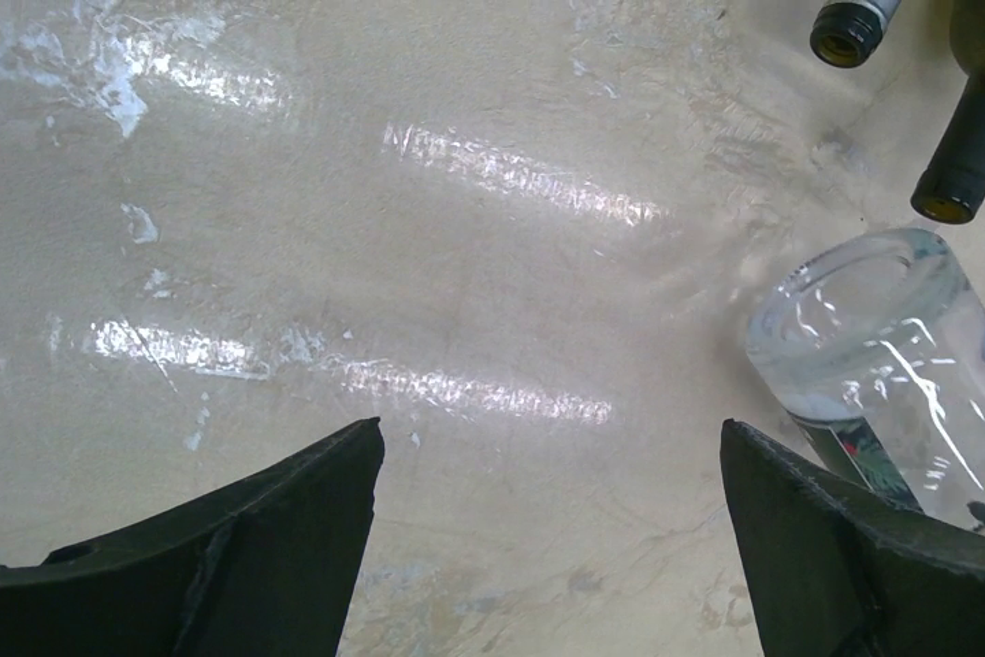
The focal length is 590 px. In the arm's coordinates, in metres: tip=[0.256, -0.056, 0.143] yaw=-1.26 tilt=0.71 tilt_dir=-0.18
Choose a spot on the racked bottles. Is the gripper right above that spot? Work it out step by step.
Racked bottles: pixel (972, 151)
Spot straight below the gripper: (452, 323)
Gap right in the picture ≈ 0.236 m
Gap up in the picture ≈ 0.080 m
Picture right, in the arm's axes = (cos(yaw), sin(yaw)) = (cos(-1.26), sin(-1.26)) = (0.306, -0.952)
Picture up, in the arm's axes = (-sin(yaw), cos(yaw)) = (0.952, 0.306)
Move = gap right × picture right + gap up × picture up = 0.236 × (0.306, -0.952) + 0.080 × (0.952, 0.306) = (0.148, -0.200) m
Goal = tip + move = (0.256, -0.056) + (0.148, -0.200) = (0.404, -0.256) m
Distance to move = √(0.148² + (-0.200)²) = 0.249 m
Lined up (within 0.02 m)? 0.249 ≥ 0.02, so no
